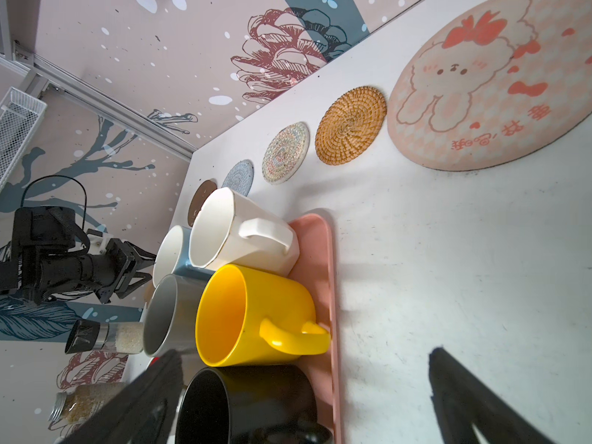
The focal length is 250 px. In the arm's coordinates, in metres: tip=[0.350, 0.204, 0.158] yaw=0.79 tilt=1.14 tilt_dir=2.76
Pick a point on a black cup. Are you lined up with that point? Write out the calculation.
Black cup: at (243, 404)
Spot straight below the gripper: (426, 365)
Gap right in the image: about -0.112 m
Gap up in the image: about -0.022 m
Image right, in the arm's axes = (cos(yaw), sin(yaw)) = (cos(0.79), sin(0.79)) = (0.704, 0.710)
Image up, in the arm's axes = (-sin(yaw), cos(yaw)) = (-0.710, 0.704)
Move = gap right * image right + gap up * image up = -0.112 * (0.704, 0.710) + (-0.022) * (-0.710, 0.704) = (-0.063, -0.095) m
Target = tip + move = (0.350, 0.204) + (-0.063, -0.095) = (0.287, 0.109) m
Length of the move = sqrt((-0.063)^2 + (-0.095)^2) = 0.114 m
Lined up (within 0.02 m)? 0.114 >= 0.02, so no
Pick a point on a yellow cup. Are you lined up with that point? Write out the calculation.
Yellow cup: at (255, 321)
Spot straight below the gripper: (426, 365)
Gap right in the image: about -0.098 m
Gap up in the image: about 0.031 m
Image right, in the arm's axes = (cos(yaw), sin(yaw)) = (cos(0.79), sin(0.79)) = (0.704, 0.710)
Image up, in the arm's axes = (-sin(yaw), cos(yaw)) = (-0.710, 0.704)
Move = gap right * image right + gap up * image up = -0.098 * (0.704, 0.710) + 0.031 * (-0.710, 0.704) = (-0.091, -0.048) m
Target = tip + move = (0.350, 0.204) + (-0.091, -0.048) = (0.259, 0.156) m
Length of the move = sqrt((-0.091)^2 + (-0.048)^2) = 0.103 m
Lined up (within 0.02 m)? 0.103 >= 0.02, so no
